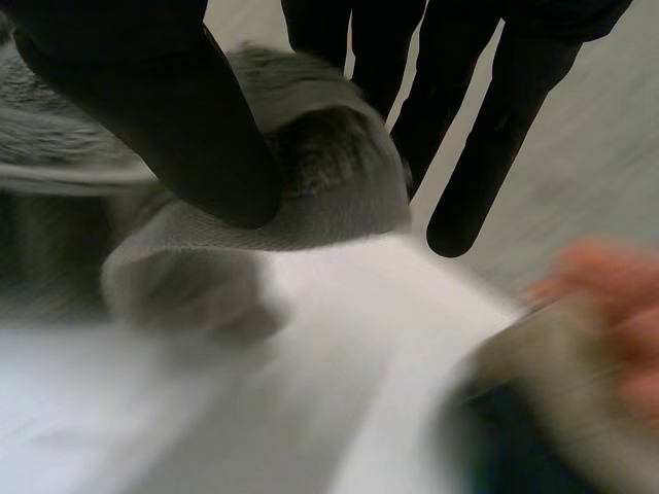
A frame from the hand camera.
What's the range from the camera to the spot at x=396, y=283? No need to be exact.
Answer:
44 centimetres
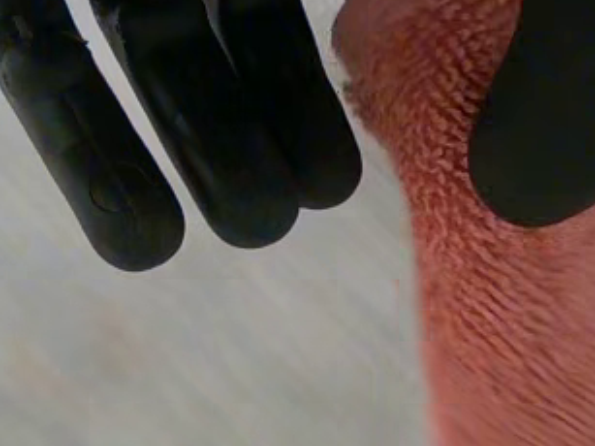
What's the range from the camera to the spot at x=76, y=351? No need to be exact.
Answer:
57 centimetres
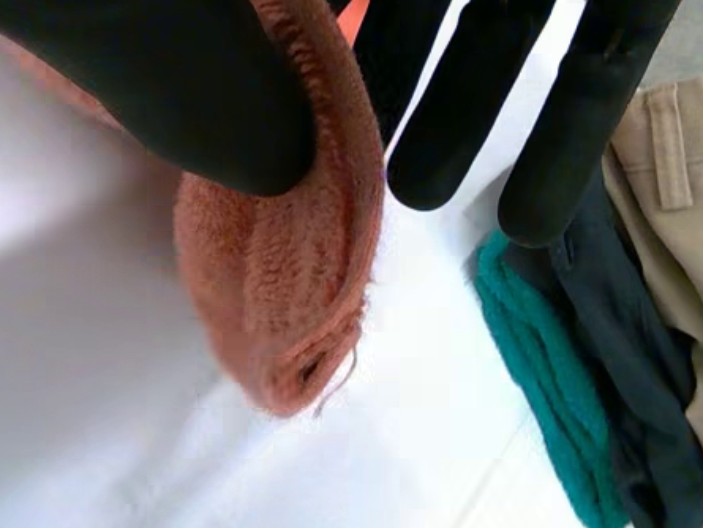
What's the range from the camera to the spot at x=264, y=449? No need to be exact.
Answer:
28 centimetres
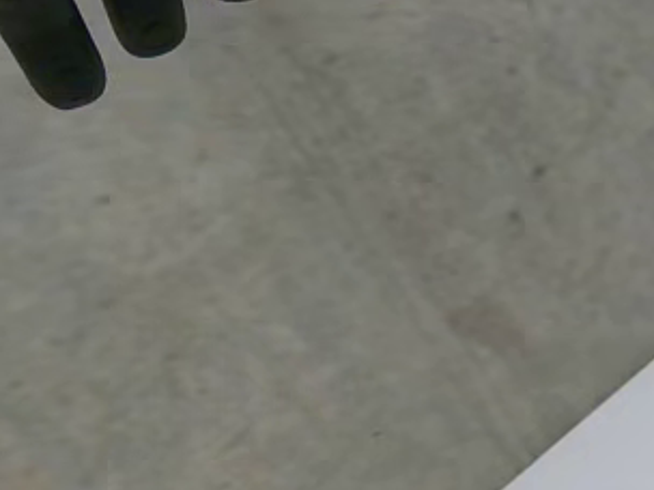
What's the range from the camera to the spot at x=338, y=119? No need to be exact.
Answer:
60 centimetres
